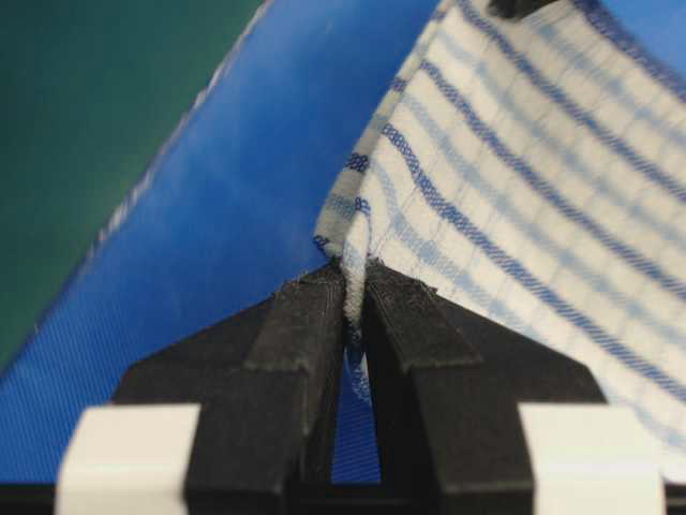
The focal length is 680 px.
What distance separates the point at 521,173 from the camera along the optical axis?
0.737 ft

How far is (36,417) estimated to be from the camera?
8.27 inches

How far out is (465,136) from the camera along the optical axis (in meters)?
0.218

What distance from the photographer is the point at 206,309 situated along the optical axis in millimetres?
223

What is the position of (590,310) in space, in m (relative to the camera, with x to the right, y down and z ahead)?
(0.081, 0.018, 0.214)

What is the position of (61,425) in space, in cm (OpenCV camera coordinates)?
(-8.3, 5.3, 20.8)

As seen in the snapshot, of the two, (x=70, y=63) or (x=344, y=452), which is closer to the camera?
(x=344, y=452)

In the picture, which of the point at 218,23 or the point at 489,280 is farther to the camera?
the point at 218,23

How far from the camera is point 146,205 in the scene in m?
0.238

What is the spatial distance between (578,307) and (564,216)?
0.099 feet

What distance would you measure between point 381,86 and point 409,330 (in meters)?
0.170

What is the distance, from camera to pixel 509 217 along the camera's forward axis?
0.220 meters

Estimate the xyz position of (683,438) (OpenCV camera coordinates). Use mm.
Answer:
(105, 55, 203)

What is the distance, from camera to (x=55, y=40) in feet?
0.879

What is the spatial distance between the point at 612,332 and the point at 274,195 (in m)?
0.119

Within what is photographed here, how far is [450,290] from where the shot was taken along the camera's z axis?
20.7 centimetres

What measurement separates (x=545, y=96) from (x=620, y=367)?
3.59 inches

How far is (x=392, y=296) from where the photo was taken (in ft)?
0.397

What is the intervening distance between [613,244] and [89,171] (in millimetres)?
181
